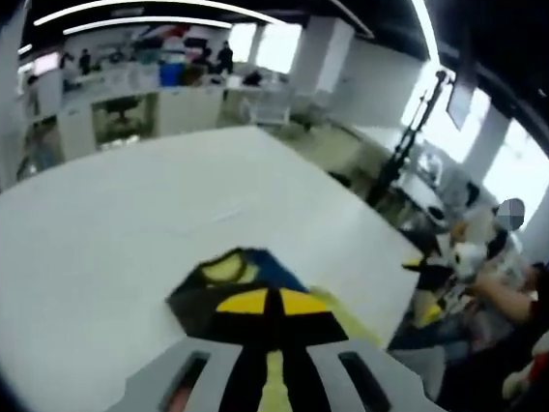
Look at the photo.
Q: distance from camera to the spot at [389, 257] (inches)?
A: 24.8 inches
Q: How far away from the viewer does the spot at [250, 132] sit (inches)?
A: 44.6 inches
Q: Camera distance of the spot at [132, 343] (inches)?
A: 10.3 inches
